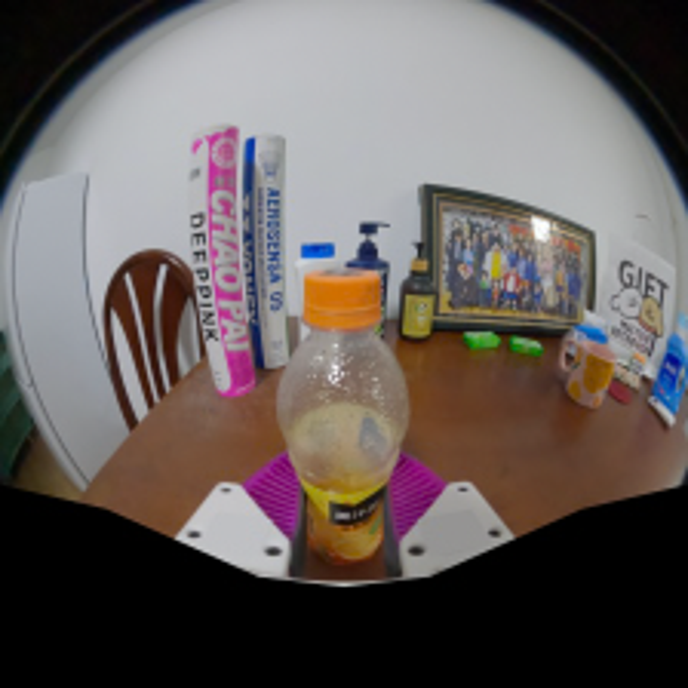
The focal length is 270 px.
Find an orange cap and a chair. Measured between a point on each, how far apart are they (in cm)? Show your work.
Orange cap: pixel (339, 299), depth ≈ 8.2 cm
Chair: pixel (142, 324), depth ≈ 55.9 cm
Gap across the image ≈ 53.8 cm
Depth gap = 55.9 - 8.2 = 47.7 cm
Distance = sqrt(gap across the image^2 + depth gap^2) = sqrt(53.8^2 + 47.7^2) = 71.9 cm
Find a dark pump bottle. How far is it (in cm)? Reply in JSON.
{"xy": [370, 262], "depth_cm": 45.5}
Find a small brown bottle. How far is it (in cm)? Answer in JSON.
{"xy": [419, 299], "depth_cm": 52.0}
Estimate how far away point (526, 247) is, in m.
0.558
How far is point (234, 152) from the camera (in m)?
0.258
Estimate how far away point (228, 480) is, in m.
0.236
